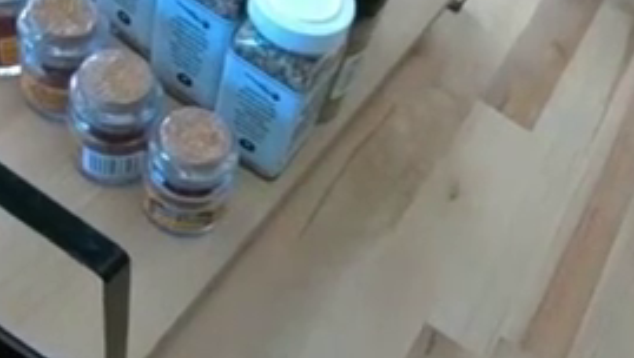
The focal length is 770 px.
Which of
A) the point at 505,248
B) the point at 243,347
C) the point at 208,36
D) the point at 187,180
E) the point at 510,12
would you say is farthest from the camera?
the point at 510,12

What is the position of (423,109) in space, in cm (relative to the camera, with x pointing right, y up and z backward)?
(7.4, 4.7, -53.2)

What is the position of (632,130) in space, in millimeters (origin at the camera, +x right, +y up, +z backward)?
(243, 37, -575)

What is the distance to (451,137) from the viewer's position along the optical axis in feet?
1.72

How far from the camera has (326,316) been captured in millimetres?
428

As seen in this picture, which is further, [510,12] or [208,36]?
[510,12]

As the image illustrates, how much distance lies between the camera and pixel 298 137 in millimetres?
391

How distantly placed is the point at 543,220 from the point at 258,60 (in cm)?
24.9

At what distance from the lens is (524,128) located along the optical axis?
0.55m

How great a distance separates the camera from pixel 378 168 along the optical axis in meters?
0.49

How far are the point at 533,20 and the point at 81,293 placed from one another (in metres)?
0.42

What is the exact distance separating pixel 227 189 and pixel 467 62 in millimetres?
270

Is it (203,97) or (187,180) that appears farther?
(203,97)

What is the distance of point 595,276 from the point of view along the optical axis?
1.606ft

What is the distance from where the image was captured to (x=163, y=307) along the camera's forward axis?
360mm

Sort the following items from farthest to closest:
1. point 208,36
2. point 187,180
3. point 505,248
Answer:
1. point 505,248
2. point 208,36
3. point 187,180

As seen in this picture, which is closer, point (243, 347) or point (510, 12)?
point (243, 347)

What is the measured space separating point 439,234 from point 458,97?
11.7 cm

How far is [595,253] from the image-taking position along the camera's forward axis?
0.50 m

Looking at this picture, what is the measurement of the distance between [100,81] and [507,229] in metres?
0.27

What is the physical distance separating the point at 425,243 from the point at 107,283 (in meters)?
0.28

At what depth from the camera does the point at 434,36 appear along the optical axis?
57.5 cm

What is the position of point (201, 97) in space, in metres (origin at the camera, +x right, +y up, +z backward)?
(-0.059, 0.041, -0.413)
